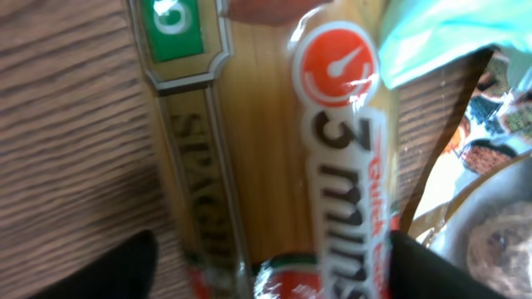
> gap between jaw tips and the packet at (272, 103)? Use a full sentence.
The gap from the gripper tips to the packet at (272, 103) is around 5.6 cm.
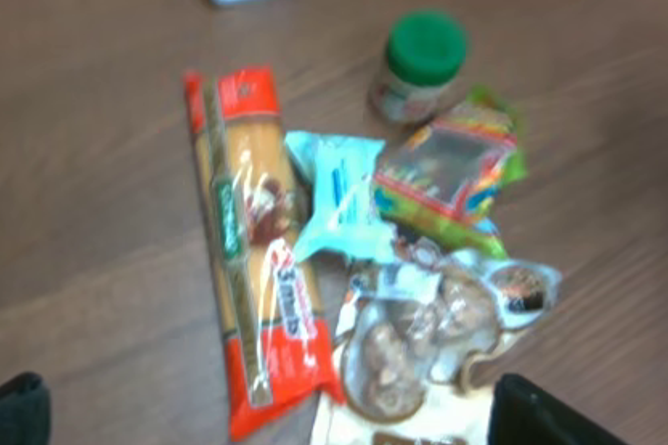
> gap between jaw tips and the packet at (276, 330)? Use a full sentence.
The gap from the gripper tips to the packet at (276, 330) is around 29.0 cm.
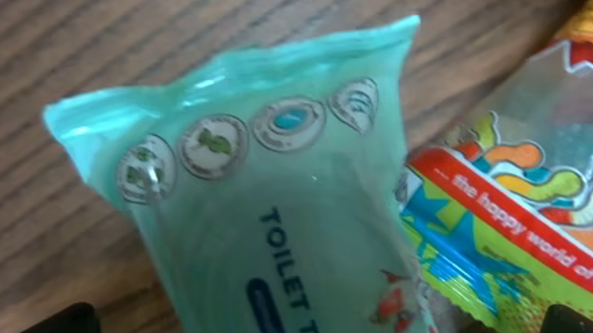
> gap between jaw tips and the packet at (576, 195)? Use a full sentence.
The gap from the gripper tips to the packet at (576, 195) is around 6.6 cm.
